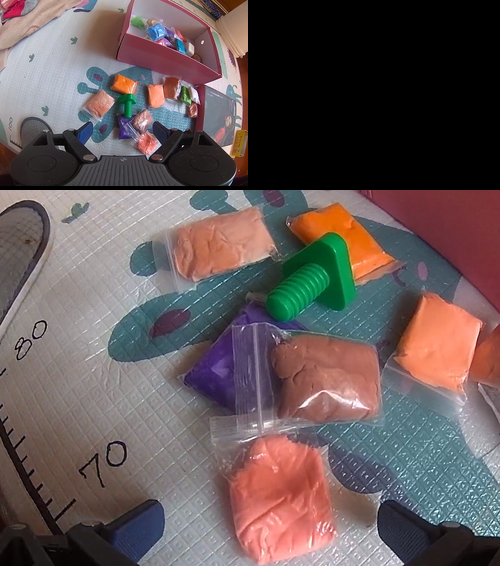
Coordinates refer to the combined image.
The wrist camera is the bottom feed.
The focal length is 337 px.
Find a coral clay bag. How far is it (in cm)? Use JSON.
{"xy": [279, 499], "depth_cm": 14.2}
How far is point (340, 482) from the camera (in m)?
0.157
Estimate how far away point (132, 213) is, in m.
0.189
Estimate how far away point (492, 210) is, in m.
0.131
